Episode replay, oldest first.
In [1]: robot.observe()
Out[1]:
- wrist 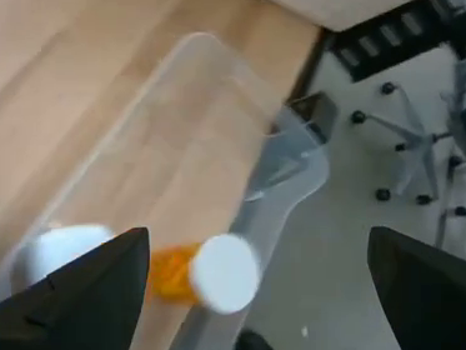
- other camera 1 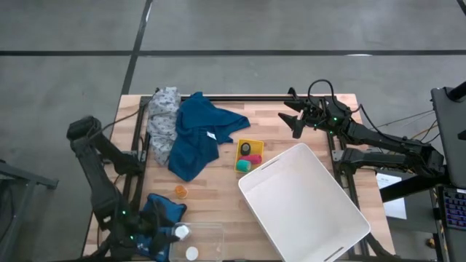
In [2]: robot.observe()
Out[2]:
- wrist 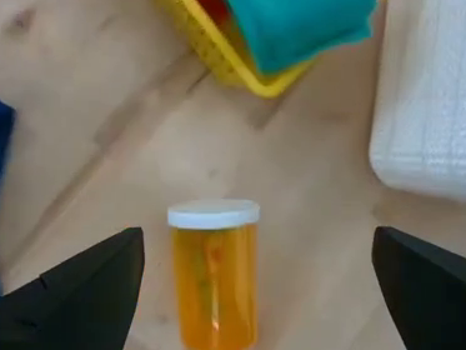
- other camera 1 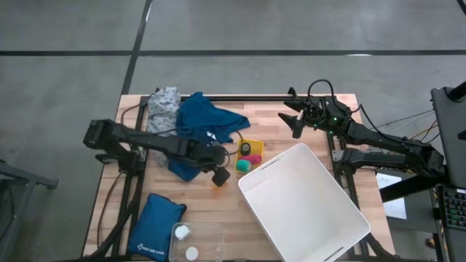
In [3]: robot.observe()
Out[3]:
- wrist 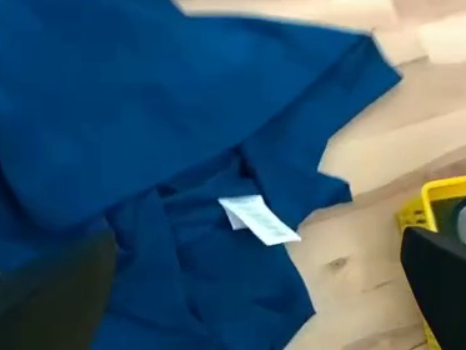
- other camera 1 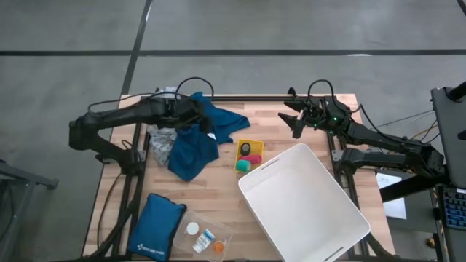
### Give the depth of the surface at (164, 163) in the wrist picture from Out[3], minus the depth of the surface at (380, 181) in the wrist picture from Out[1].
-1897mm

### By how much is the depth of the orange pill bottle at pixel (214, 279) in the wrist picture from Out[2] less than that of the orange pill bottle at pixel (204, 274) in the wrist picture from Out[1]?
32mm

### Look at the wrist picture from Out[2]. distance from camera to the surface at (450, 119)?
~188mm

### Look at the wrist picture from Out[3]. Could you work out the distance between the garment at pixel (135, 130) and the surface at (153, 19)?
~70mm

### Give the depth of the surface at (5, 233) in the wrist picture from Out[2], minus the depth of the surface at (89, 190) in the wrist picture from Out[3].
-35mm

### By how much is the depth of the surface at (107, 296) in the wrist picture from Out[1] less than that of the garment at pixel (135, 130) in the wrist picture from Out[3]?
161mm

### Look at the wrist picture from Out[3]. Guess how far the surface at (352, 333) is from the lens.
~325mm

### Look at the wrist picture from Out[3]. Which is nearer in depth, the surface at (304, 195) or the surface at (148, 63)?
the surface at (148, 63)

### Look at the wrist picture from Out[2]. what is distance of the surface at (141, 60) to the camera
~211mm

